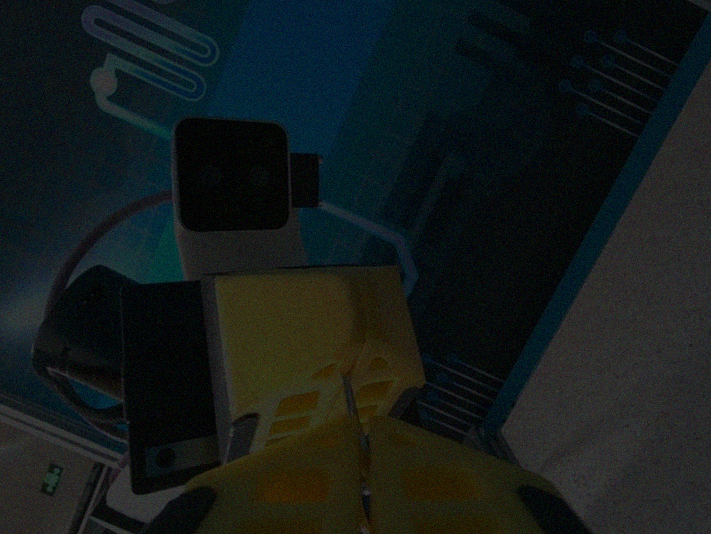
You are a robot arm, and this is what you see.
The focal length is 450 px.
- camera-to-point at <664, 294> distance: 0.47 m
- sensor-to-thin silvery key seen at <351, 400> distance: 0.10 m
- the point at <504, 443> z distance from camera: 0.64 m
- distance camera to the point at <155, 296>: 0.15 m
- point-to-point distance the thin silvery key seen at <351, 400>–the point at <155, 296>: 0.08 m
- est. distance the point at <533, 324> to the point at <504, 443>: 0.20 m
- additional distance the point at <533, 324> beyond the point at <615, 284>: 0.17 m
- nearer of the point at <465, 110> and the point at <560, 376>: the point at <560, 376>
